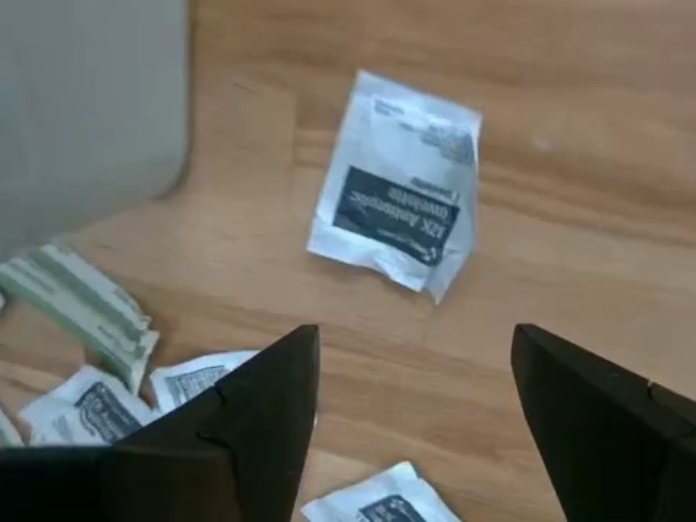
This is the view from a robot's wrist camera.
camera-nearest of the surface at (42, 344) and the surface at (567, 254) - The surface at (567, 254)
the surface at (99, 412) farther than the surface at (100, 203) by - 80 millimetres
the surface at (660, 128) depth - 116 millimetres
